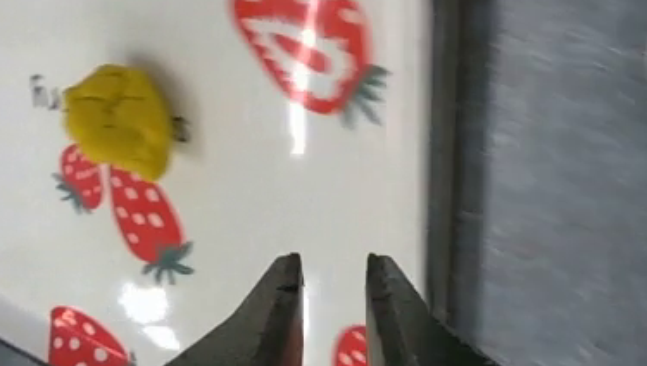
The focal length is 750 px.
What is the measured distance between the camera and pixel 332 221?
271 mm

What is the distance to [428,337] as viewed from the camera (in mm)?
98

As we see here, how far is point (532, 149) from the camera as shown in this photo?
21.7cm

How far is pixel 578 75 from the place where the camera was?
0.201 metres

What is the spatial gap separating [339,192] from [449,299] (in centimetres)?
5.3

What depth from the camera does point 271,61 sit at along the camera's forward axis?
0.860ft

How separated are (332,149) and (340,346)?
0.268ft

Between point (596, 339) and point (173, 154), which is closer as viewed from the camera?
point (596, 339)

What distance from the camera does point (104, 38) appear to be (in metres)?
0.314

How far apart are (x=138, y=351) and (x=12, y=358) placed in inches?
5.99

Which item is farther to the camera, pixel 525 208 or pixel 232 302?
pixel 232 302

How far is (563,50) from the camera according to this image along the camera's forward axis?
202 mm

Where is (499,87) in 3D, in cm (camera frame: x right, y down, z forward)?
(5.1, -2.8, 21.7)

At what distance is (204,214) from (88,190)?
0.079 metres

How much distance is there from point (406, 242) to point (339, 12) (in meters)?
0.079

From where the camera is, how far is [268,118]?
27.2 centimetres

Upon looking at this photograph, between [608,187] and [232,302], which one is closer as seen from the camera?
[608,187]

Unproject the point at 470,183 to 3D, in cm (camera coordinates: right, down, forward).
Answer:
(4.6, 0.0, 23.4)

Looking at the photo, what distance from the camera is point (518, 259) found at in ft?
0.763

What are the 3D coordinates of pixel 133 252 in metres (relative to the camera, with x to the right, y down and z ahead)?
(-0.090, 0.033, 0.355)

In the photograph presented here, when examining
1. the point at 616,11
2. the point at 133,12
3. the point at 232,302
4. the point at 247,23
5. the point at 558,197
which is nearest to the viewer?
the point at 616,11

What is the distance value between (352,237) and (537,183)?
7.3cm

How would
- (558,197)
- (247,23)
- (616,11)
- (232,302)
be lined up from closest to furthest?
(616,11) < (558,197) < (247,23) < (232,302)
